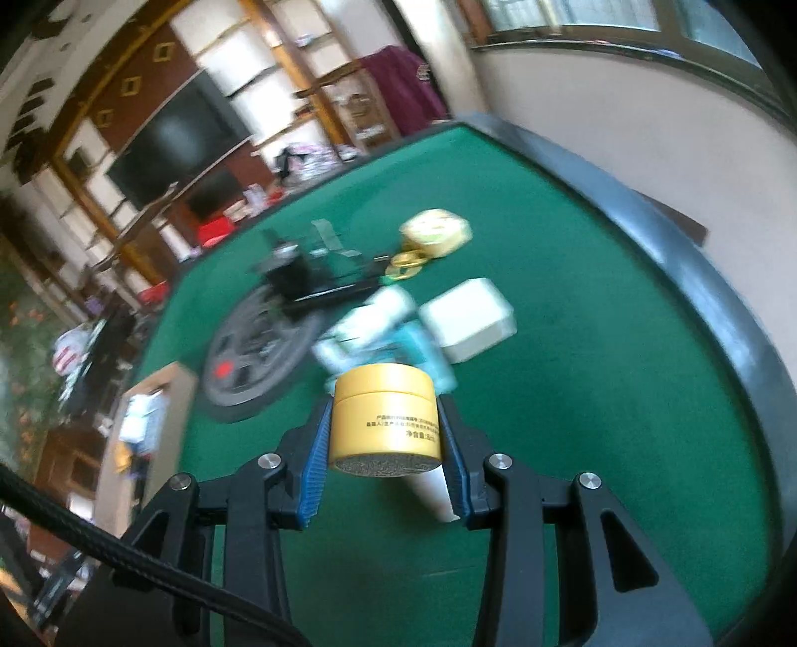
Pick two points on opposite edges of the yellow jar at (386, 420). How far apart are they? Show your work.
Actual size ~ 3.7 cm
Edges: (331, 420), (439, 420)
Size in the image = 439 - 331 = 108 px
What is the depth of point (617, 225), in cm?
20.8
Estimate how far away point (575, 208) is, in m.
0.25
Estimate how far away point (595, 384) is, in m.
0.16
